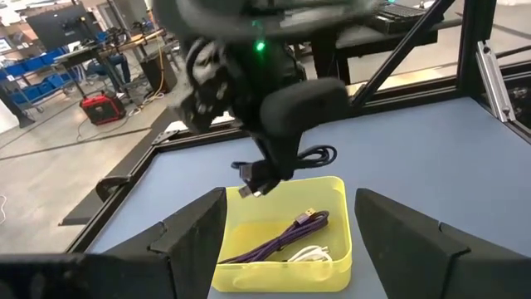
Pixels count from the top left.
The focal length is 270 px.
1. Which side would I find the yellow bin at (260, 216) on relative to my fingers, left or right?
left
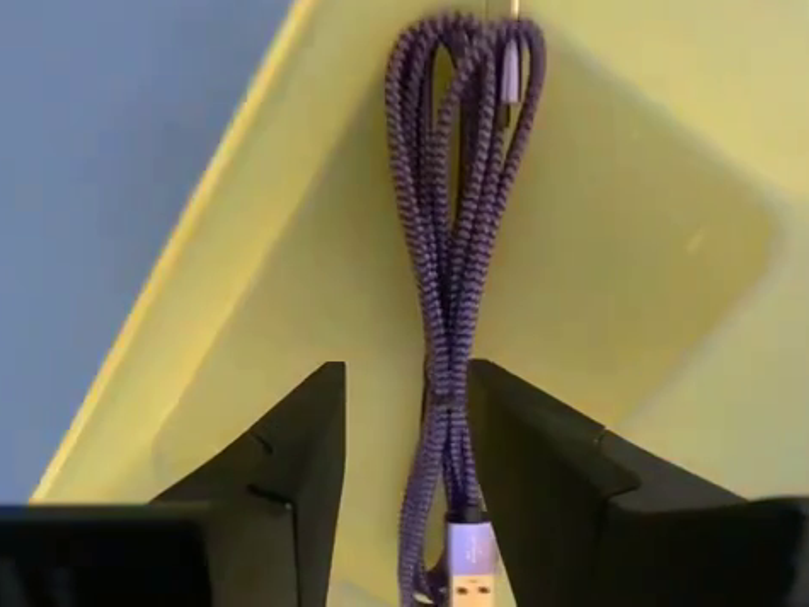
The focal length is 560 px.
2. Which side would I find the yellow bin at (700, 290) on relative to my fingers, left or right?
right
